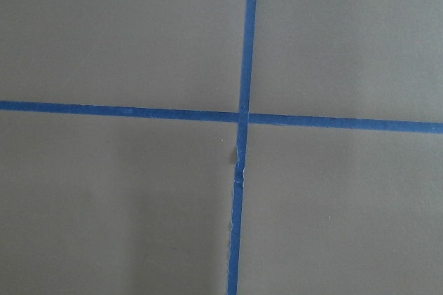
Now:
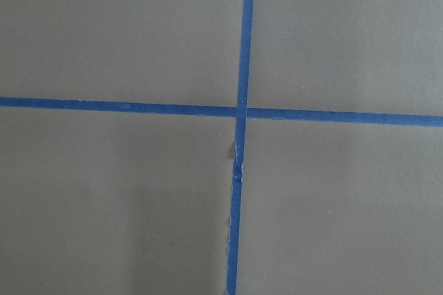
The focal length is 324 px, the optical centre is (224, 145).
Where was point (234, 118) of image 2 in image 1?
[236, 124]
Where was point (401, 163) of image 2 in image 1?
[401, 169]
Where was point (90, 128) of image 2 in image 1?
[92, 132]
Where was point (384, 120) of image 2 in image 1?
[384, 126]
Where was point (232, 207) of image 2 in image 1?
[233, 211]
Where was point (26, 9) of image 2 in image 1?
[30, 14]
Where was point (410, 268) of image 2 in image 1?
[409, 274]
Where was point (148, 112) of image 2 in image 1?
[150, 117]
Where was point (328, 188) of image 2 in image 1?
[329, 194]
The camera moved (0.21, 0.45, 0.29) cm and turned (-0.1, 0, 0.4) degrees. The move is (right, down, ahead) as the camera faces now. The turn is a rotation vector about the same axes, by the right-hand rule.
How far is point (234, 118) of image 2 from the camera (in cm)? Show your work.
Match in image 1: (236, 124)
Lens distortion: small
Without the rotation = (236, 124) rotated by (0.1, 0, -0.4) degrees = (236, 123)
Disparity in y = 123 - 118 = 5 px, too small to triangulate
Depth ≈ 32.9 cm
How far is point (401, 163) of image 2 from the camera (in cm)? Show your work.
Match in image 1: (401, 169)
Lens distortion: small
Without the rotation = (401, 169) rotated by (0.1, 0, -0.4) degrees = (401, 167)
Disparity in y = 167 - 163 = 4 px, too small to triangulate
Depth ≈ 31.6 cm
